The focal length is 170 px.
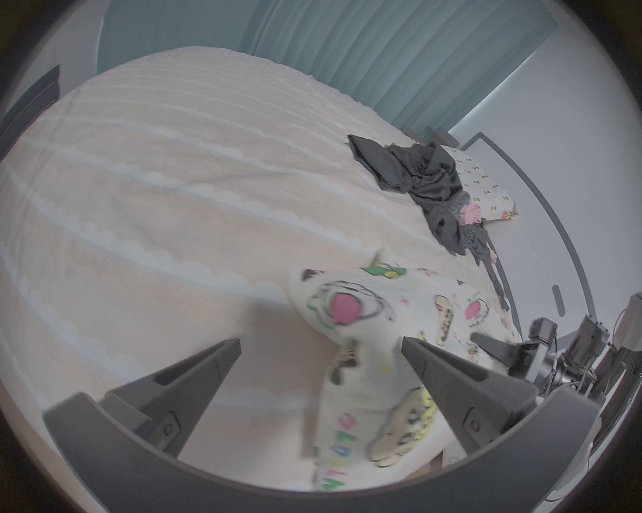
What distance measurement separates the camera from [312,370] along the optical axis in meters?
0.114

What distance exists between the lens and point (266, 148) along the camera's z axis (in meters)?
0.206

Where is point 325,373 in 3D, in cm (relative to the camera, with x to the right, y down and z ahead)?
(0.4, 8.9, 11.7)

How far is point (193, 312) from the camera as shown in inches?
3.75

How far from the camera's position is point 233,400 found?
0.268 feet

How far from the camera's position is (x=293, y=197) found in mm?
185

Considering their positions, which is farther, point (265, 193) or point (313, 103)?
point (313, 103)

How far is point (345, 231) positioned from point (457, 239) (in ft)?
1.039

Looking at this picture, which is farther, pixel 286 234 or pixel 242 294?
pixel 286 234

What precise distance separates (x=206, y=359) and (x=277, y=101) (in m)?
0.478

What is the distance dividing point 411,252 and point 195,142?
336 millimetres

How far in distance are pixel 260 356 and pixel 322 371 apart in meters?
0.049

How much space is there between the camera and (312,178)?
0.213 meters

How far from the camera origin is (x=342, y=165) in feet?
0.898

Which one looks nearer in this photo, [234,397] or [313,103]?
[234,397]

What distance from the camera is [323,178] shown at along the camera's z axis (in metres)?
0.224

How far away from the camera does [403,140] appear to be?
771mm

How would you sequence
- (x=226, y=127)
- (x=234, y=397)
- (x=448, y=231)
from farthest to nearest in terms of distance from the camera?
(x=448, y=231), (x=226, y=127), (x=234, y=397)

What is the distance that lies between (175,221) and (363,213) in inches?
8.47

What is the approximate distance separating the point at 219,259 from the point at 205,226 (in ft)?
0.108

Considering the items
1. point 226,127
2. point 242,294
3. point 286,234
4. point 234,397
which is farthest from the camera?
point 226,127

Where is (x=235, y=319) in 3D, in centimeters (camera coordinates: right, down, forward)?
(-5.8, 4.3, 10.7)

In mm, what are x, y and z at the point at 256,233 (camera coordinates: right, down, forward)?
(-56, -21, 146)
